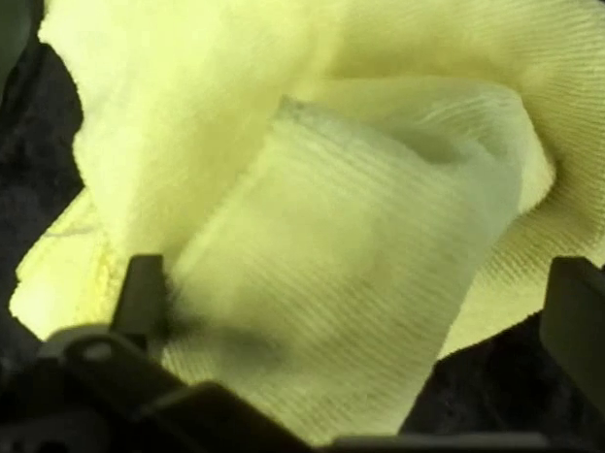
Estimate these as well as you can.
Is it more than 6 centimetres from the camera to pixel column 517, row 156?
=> yes
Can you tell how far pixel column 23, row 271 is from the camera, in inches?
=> roughly 9.1 inches
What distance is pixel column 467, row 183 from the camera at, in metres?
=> roughly 0.140 metres
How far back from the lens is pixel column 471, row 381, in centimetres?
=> roughly 24.0 centimetres
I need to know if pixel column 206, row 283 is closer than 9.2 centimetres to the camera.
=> no
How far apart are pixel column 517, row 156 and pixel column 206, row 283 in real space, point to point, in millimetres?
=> roughly 69 millimetres
